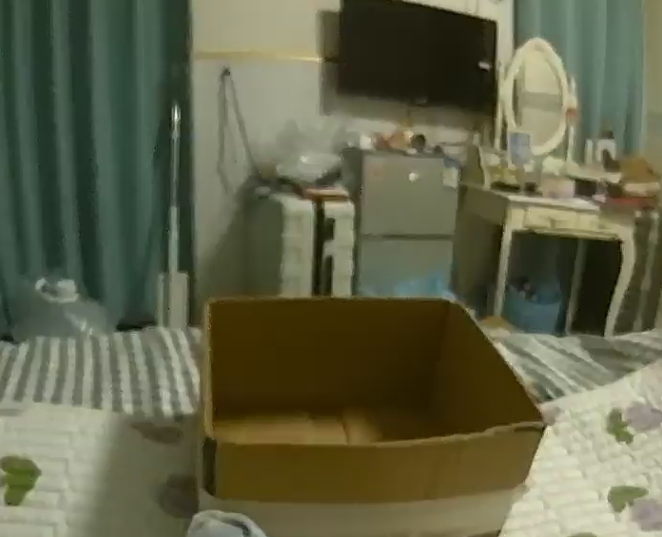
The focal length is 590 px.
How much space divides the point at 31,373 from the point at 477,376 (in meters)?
0.41

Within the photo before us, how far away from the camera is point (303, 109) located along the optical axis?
7.380ft

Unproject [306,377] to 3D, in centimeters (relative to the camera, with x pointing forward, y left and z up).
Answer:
(50.2, 2.0, -9.4)

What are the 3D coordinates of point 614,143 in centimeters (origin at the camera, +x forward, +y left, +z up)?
(264.6, -142.8, 65.9)

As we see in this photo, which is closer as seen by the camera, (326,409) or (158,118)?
(326,409)

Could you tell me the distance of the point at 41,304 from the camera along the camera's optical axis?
4.934 ft

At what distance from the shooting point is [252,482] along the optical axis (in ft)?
1.01

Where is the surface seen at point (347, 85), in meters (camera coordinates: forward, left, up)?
(2.236, -0.089, 0.718)

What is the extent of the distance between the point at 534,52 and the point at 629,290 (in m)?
1.11

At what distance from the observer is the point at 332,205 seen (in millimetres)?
1942

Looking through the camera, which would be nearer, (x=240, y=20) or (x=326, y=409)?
(x=326, y=409)

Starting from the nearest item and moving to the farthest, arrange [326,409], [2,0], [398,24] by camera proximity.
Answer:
1. [326,409]
2. [2,0]
3. [398,24]

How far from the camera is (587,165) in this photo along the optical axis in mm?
2529

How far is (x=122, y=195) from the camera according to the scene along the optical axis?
85.66 inches

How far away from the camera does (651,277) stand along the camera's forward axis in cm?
247.4

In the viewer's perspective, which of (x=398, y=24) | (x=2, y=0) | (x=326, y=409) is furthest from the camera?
(x=398, y=24)

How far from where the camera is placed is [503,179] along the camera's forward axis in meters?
2.32

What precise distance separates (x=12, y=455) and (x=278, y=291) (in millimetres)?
1643

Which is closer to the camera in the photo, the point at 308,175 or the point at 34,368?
the point at 34,368

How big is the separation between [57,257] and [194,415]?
1.89 metres

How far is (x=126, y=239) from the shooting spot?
7.268ft

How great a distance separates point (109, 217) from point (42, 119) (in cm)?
47.3
